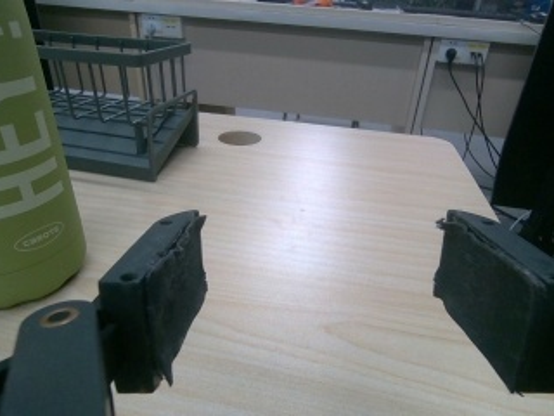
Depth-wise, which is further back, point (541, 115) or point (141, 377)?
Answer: point (541, 115)
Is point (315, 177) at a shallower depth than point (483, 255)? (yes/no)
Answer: no
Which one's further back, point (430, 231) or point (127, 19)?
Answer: point (127, 19)
